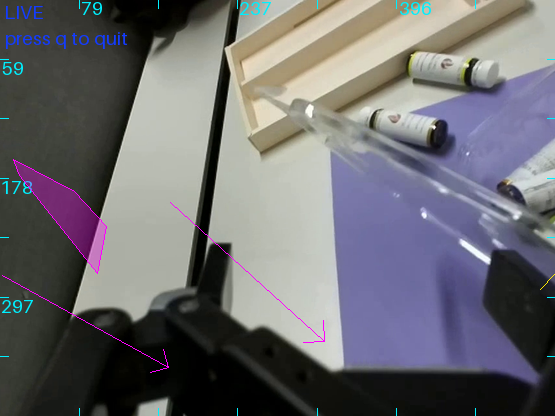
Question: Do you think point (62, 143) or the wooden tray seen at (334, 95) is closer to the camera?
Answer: The wooden tray seen at (334, 95)

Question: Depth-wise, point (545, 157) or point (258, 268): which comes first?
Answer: Point (545, 157)

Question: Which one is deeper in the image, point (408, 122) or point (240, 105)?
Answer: Point (240, 105)

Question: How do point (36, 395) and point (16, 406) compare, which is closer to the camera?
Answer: Point (36, 395)

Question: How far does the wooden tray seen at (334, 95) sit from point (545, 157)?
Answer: 21cm

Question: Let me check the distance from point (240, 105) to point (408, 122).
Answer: 20cm

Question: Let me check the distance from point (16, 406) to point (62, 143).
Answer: 31cm

